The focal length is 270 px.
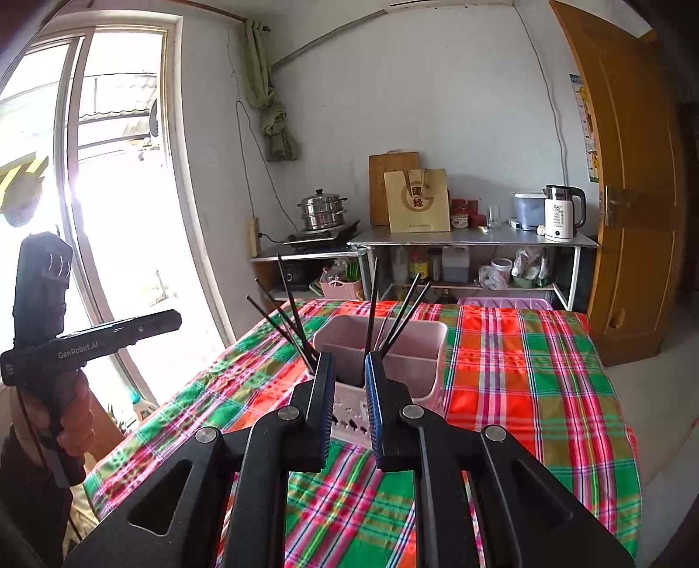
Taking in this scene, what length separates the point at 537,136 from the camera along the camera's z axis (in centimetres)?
102.8

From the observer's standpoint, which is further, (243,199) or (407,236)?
(243,199)

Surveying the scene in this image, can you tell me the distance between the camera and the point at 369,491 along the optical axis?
24.2 cm

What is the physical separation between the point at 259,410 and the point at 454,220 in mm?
1282

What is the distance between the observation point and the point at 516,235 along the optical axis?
1.06 metres

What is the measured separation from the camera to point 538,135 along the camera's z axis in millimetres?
1021

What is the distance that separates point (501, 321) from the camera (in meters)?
0.50

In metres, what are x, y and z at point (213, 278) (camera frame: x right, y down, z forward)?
(-0.733, -0.084, 1.347)

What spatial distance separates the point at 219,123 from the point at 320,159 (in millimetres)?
709

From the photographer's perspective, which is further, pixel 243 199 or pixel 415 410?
pixel 243 199

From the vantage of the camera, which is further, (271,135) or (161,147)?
(271,135)

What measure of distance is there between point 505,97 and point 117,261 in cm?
345.3

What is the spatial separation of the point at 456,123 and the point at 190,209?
60.63 inches

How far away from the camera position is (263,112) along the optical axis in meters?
1.44

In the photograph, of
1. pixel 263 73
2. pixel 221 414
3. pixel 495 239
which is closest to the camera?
pixel 221 414

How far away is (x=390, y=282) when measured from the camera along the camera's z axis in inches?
61.41

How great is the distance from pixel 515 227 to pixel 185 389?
1.50 m

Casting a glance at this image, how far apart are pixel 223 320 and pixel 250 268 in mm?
350

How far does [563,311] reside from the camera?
0.48 m

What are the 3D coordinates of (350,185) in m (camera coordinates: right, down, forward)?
(0.019, -0.690, 1.618)

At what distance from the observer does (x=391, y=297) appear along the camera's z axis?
1591 mm

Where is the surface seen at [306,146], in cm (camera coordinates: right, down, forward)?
(-27.7, -99.1, 160.5)

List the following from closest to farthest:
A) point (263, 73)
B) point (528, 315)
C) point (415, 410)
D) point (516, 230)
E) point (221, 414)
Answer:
point (415, 410) → point (221, 414) → point (528, 315) → point (516, 230) → point (263, 73)
